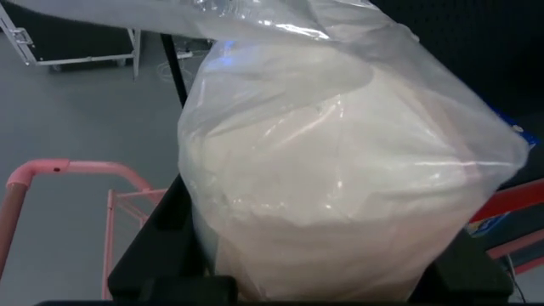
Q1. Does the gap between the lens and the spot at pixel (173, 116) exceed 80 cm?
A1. yes

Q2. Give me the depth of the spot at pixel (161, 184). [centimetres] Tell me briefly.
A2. Estimated at 160 cm.

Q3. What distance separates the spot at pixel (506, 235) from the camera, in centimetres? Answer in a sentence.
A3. That's 87 cm.

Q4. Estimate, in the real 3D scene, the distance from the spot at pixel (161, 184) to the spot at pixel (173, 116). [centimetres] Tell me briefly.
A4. About 57 cm, straight-line.

